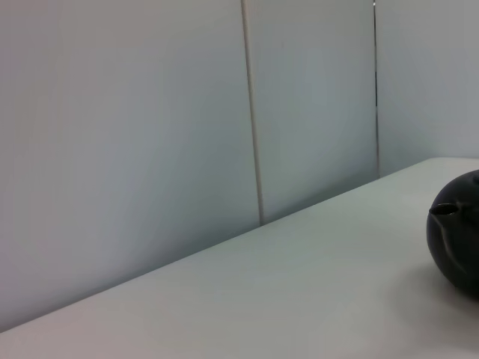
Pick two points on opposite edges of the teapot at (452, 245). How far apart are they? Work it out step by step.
True size ≈ 7.6 cm
Opposite edges: (452, 180), (452, 284)
Size in pixels = 284 - 180 = 104 px
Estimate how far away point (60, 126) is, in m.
0.383
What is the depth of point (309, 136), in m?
0.658
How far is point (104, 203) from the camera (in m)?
0.419
